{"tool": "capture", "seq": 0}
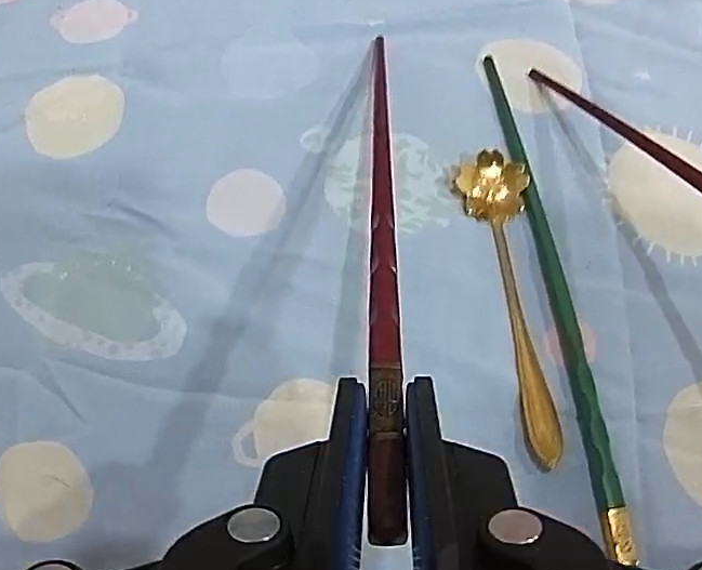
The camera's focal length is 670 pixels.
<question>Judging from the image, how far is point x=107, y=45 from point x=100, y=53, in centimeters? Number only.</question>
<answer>0.6</answer>
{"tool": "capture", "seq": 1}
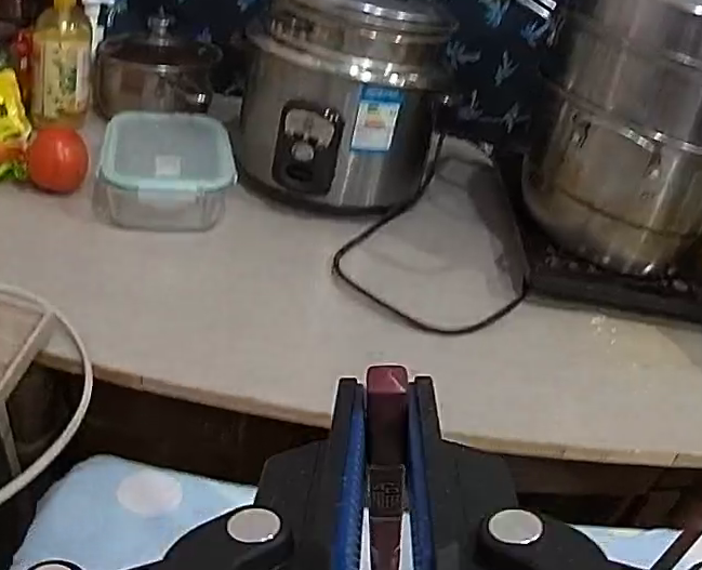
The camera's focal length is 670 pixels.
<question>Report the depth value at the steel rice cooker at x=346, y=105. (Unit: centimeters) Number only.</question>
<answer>69.7</answer>
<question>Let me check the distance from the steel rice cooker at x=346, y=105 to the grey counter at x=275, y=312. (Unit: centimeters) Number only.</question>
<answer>24.0</answer>
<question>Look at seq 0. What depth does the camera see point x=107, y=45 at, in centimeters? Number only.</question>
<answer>28.1</answer>
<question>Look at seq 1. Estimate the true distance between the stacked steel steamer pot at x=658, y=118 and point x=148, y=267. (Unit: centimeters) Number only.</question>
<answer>53.2</answer>
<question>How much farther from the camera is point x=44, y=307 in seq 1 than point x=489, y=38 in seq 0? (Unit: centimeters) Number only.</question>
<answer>23.2</answer>
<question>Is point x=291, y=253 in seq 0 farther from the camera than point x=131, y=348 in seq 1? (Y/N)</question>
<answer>N</answer>
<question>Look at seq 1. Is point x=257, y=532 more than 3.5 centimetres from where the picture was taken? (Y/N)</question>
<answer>Y</answer>
